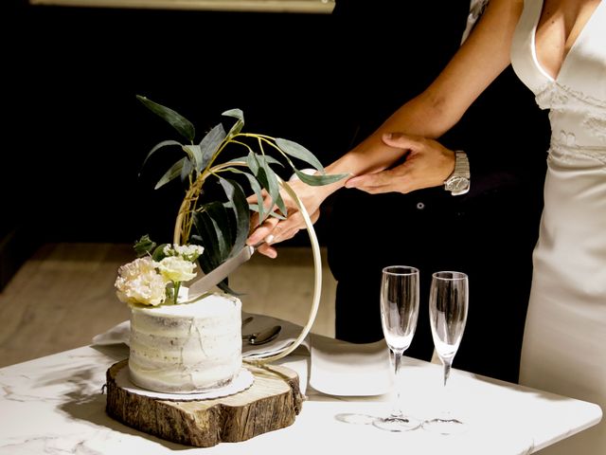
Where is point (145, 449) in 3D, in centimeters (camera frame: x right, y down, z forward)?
(-24, 33, 142)

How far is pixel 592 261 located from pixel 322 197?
0.60m

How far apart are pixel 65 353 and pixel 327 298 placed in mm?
2920

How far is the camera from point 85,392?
1648 mm

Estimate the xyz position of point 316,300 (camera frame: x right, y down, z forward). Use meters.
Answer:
(0.02, 0.12, 1.59)

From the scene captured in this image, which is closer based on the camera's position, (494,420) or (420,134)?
(494,420)

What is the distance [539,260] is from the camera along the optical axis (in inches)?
74.2

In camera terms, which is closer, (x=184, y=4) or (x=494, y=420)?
(x=494, y=420)

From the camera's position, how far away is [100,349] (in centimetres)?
188

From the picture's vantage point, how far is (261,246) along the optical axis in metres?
1.86

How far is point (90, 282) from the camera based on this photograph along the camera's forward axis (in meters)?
4.90

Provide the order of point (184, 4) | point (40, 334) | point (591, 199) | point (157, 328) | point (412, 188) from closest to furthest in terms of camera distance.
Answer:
point (157, 328)
point (591, 199)
point (412, 188)
point (40, 334)
point (184, 4)

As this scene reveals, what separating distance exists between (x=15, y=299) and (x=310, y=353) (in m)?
3.12

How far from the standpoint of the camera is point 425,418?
1.54 metres

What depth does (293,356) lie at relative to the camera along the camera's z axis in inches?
72.5

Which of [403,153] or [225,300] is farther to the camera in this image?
[403,153]

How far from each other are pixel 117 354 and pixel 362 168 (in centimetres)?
67

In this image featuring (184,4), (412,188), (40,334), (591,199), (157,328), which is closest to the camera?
(157,328)

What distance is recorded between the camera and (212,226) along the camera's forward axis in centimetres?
162

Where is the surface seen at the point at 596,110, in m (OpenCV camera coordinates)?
(0.53, -0.21, 1.72)

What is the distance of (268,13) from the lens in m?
5.20

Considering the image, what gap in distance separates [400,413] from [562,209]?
0.55 meters

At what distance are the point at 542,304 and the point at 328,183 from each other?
0.57 metres
